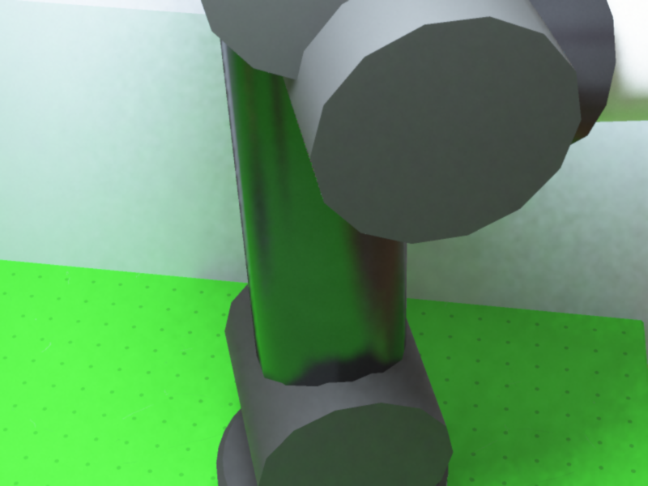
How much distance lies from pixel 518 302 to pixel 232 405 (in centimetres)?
20.9

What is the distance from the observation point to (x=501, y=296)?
0.829 m

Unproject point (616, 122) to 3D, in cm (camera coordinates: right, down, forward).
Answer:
(17.3, -7.1, 72.3)

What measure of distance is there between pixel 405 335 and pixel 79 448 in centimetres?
23.6

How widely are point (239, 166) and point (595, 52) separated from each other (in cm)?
16.0

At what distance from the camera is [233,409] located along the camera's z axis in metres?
0.769

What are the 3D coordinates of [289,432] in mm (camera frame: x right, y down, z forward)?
(-17, 91, 591)

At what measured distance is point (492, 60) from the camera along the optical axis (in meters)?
0.423

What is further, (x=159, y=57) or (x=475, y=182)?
(x=159, y=57)

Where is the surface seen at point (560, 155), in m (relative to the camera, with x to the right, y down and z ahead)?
(0.089, -0.033, 0.460)

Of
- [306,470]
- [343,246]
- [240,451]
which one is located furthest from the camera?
[240,451]

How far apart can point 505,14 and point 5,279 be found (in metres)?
0.531

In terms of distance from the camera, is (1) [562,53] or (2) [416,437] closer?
(1) [562,53]

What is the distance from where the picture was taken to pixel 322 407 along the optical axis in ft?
1.937

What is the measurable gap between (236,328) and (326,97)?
265mm

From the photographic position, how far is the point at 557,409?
770mm

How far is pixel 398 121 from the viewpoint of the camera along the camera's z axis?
432mm

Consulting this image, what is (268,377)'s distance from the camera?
62.1 cm

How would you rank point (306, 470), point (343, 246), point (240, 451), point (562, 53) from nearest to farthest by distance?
point (562, 53)
point (343, 246)
point (306, 470)
point (240, 451)

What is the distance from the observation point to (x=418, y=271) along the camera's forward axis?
824mm

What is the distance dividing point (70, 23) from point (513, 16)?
377 millimetres

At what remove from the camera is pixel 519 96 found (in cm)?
43.6
